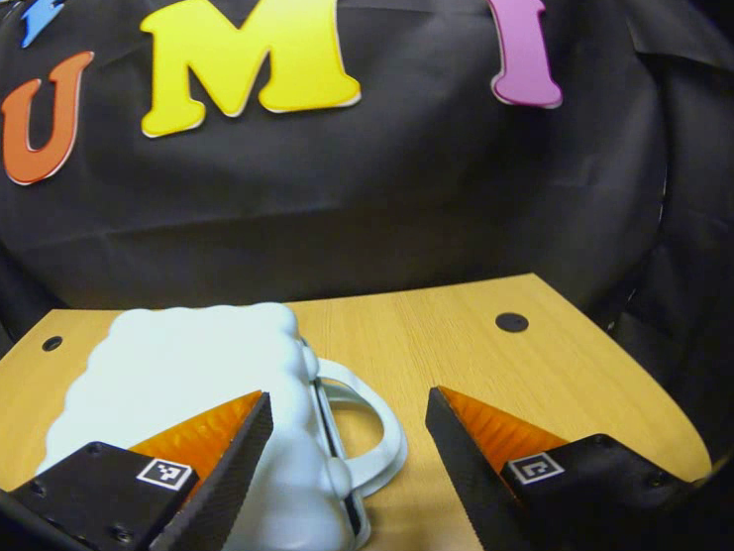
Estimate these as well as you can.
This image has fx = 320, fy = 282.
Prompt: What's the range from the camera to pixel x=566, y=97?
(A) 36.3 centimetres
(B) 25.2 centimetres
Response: A

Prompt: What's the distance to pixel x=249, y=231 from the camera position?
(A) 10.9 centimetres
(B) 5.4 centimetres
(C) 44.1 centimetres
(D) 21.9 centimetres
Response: C

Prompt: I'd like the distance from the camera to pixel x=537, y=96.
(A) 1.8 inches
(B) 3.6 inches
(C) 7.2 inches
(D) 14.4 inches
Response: D

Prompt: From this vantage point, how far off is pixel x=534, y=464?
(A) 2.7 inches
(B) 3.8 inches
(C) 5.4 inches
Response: A

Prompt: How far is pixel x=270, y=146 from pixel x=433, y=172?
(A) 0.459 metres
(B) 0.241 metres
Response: B

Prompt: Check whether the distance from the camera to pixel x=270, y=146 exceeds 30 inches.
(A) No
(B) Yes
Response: A

